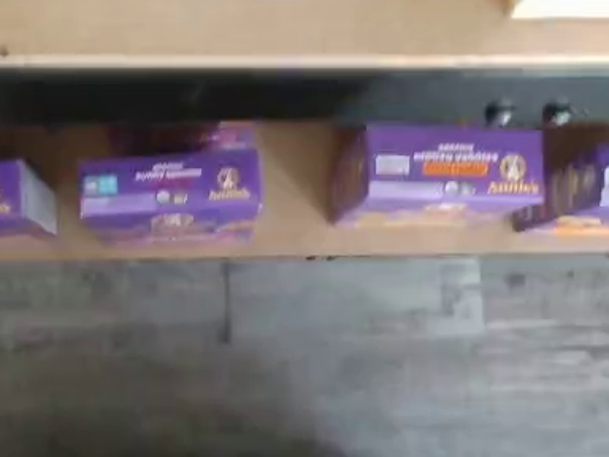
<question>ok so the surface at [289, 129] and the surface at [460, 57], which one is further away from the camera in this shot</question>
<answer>Checking the surface at [289, 129] against the surface at [460, 57], the farther from the camera turns out to be the surface at [289, 129].</answer>
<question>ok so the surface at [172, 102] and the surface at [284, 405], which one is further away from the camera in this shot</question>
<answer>Checking the surface at [172, 102] against the surface at [284, 405], the farther from the camera turns out to be the surface at [284, 405].</answer>
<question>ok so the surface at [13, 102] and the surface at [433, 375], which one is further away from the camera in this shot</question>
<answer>Checking the surface at [13, 102] against the surface at [433, 375], the farther from the camera turns out to be the surface at [433, 375].</answer>
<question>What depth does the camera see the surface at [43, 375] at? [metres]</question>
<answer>Along the camera's viewing axis, the surface at [43, 375] is 0.97m out.</answer>
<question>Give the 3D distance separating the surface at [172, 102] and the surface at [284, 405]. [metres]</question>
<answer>The real-world distance between the surface at [172, 102] and the surface at [284, 405] is approximately 0.71m.</answer>
